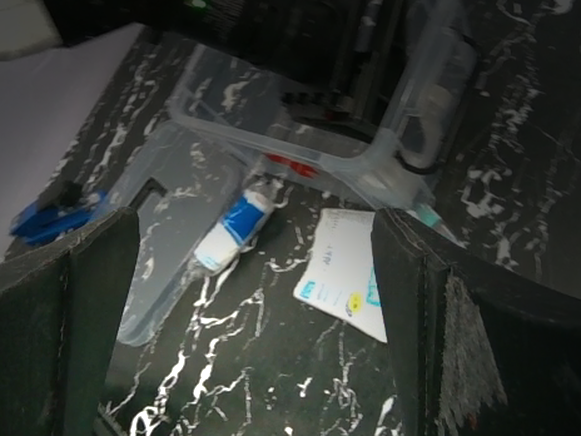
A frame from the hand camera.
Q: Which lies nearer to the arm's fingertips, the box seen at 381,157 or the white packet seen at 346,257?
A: the box
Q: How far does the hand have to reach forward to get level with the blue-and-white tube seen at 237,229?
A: 6.3 in
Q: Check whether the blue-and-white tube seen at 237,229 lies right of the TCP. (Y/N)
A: N
